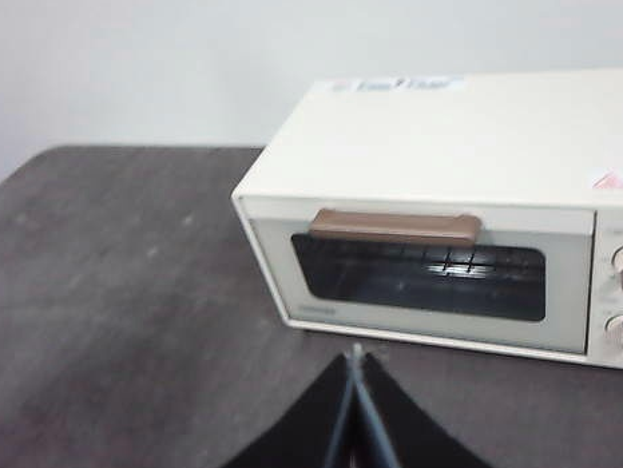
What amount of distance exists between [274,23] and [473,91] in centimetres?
37.6

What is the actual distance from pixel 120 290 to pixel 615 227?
0.59 m

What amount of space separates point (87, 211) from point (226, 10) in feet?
1.20

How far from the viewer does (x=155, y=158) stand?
103.7 cm

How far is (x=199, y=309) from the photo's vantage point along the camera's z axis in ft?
2.37

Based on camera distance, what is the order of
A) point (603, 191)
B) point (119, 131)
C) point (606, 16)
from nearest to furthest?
point (603, 191)
point (606, 16)
point (119, 131)

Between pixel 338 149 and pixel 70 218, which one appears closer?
pixel 338 149

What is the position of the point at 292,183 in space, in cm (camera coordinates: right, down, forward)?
(-1.6, -4.2, 51.3)

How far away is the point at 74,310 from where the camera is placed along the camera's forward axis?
2.532 ft

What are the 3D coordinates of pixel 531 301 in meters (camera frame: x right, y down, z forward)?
(0.182, 0.056, 0.488)

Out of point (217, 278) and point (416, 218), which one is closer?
point (416, 218)

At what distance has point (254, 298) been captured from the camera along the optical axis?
71.3 cm

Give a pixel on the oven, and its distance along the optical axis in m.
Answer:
[480, 206], 0.440 m

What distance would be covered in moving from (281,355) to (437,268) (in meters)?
0.21

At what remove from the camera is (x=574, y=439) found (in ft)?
1.60

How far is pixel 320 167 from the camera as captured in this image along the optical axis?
1.712ft

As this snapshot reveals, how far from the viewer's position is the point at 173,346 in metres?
0.68

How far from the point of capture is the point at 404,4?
2.471 ft
